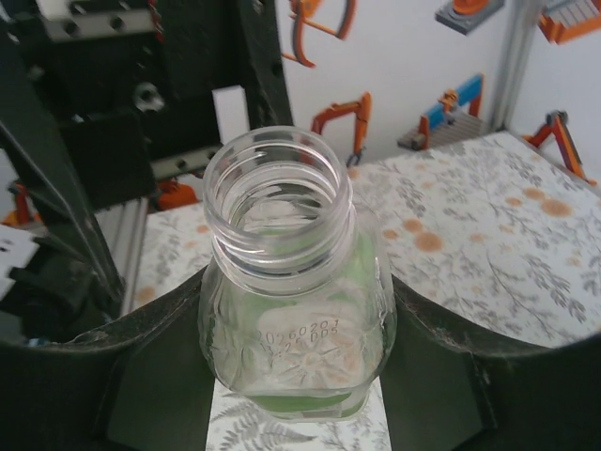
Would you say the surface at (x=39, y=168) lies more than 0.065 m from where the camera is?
yes
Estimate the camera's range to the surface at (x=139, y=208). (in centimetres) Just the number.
69.3
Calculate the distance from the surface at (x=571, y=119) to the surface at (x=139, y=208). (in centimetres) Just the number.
78.0
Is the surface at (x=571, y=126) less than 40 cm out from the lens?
no
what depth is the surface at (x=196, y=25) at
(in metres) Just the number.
0.188
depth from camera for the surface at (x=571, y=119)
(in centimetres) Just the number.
61.9
